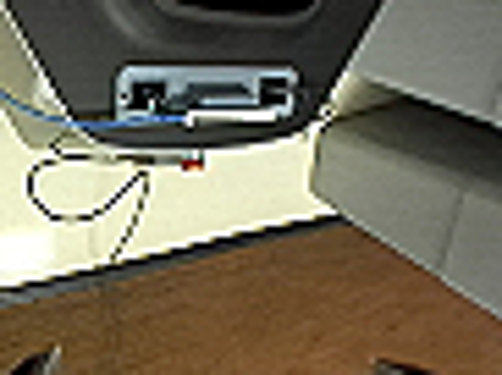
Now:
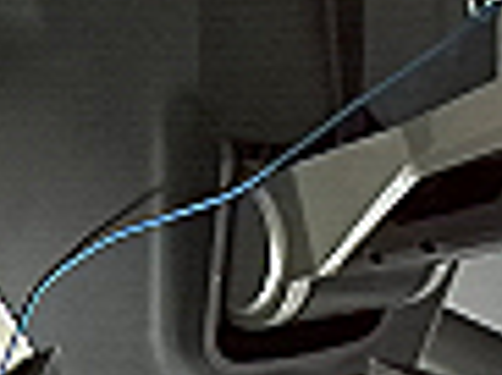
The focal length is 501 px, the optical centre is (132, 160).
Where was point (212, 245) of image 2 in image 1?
out of view
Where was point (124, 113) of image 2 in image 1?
out of view
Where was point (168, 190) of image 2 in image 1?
out of view
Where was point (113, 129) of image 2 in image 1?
out of view
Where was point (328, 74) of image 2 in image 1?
out of view
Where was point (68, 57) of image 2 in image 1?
out of view
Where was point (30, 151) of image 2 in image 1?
out of view
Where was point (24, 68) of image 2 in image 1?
out of view
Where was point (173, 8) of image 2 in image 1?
out of view
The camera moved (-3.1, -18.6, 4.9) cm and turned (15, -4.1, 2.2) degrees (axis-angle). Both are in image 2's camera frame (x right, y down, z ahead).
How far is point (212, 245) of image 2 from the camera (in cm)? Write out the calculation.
Match in image 1: out of view, so can't triangulate
Estimated depth ≈ 36.7 cm
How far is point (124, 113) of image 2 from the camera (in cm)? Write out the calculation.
Match in image 1: out of view, so can't triangulate
Estimated depth ≈ 37.9 cm
